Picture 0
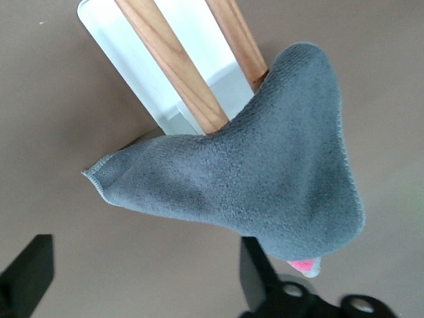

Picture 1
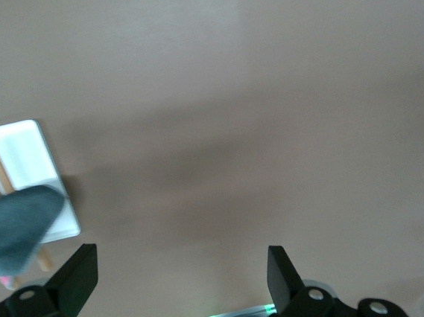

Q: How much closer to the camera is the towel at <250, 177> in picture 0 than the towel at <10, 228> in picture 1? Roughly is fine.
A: 25cm
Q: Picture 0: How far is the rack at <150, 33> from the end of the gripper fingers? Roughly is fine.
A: ~10cm
